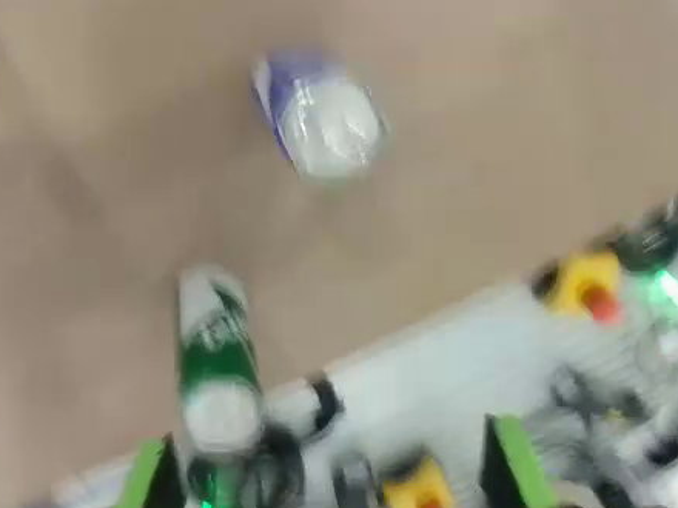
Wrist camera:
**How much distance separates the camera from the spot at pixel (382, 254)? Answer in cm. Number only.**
43.4

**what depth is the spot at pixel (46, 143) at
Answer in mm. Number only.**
336

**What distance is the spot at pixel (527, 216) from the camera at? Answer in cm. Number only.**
45.1

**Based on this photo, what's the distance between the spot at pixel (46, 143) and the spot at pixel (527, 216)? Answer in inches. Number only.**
14.7

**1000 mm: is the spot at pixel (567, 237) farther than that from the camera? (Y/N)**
N.

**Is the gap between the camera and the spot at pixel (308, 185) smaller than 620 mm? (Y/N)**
Y.

